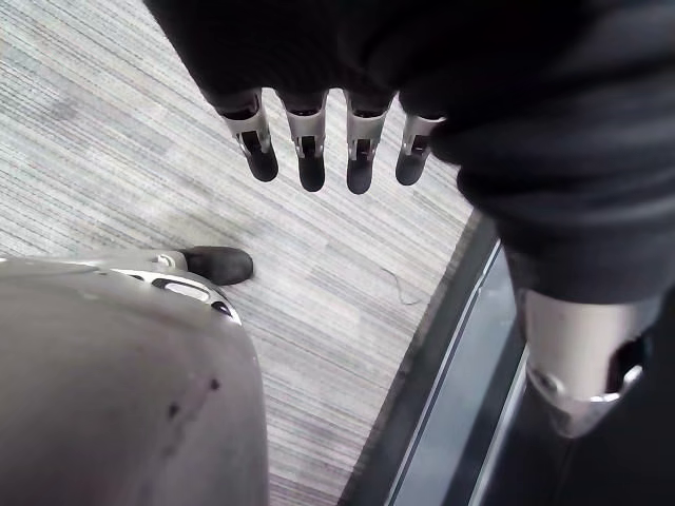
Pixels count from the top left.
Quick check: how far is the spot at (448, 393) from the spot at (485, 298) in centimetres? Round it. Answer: About 17cm
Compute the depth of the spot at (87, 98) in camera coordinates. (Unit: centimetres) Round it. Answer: About 48cm
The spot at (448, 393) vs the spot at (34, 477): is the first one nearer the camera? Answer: Nope
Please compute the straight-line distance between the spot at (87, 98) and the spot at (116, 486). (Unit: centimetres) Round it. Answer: About 60cm
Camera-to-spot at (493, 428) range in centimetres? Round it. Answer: About 57cm
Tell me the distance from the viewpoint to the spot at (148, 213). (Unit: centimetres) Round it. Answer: About 51cm
